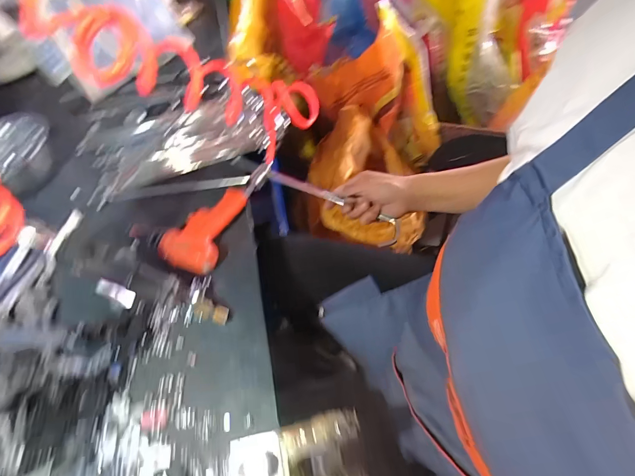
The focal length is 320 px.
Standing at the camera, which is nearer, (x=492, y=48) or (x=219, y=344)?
(x=219, y=344)

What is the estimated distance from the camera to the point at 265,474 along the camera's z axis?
0.340 m

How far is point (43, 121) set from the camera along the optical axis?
0.668 metres

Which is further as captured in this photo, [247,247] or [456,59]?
[456,59]

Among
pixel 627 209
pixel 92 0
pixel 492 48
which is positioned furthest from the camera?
pixel 492 48

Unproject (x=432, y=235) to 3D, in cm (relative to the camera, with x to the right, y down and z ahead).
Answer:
(38.1, -0.9, 107.9)

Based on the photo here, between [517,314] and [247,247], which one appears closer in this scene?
[517,314]

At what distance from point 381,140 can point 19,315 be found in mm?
969

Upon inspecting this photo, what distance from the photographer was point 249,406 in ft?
1.262

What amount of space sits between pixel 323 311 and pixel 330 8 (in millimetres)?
954

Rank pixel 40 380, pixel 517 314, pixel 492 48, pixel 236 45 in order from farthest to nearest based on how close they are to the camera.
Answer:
pixel 492 48, pixel 236 45, pixel 40 380, pixel 517 314

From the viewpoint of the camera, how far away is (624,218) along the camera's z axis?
18.0cm

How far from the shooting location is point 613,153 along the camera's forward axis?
7.35 inches

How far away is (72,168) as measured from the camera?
0.650 meters

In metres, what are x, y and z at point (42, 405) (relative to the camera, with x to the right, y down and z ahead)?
(-0.337, 0.205, 0.398)

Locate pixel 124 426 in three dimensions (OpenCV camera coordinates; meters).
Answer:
(-0.230, 0.225, 0.387)

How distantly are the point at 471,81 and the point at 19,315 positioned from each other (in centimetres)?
120.9

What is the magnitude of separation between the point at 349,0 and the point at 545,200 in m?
1.082

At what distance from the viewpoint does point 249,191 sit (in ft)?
1.734

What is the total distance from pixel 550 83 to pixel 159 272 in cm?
44.0

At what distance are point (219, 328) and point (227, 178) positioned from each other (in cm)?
26.7

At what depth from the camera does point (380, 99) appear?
0.918 meters

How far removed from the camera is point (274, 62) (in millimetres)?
911
